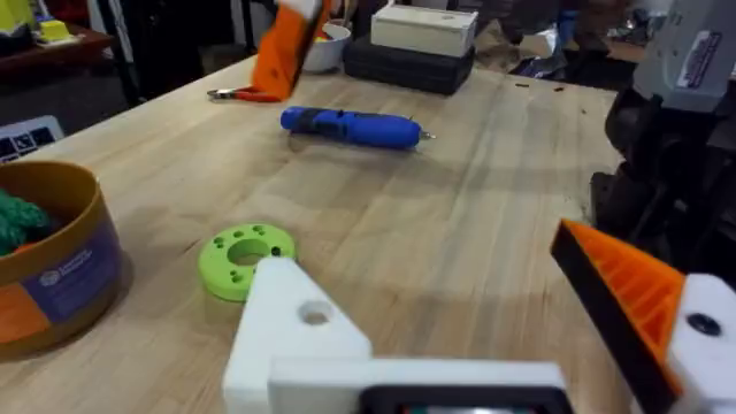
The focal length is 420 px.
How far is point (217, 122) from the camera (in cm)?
65.8
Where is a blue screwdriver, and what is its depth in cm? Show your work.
Location: (376, 130)
Endpoints: (280, 120), (431, 135)
Apparent size = √((431 − 280)² + (135 − 120)²) = 152 px
True size ≈ 22.9 cm
Distance from the camera = focal length × true size / apparent size = 420 × 22.9 / 152 = 63.3 cm
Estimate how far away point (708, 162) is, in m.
0.364
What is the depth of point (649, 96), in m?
0.376
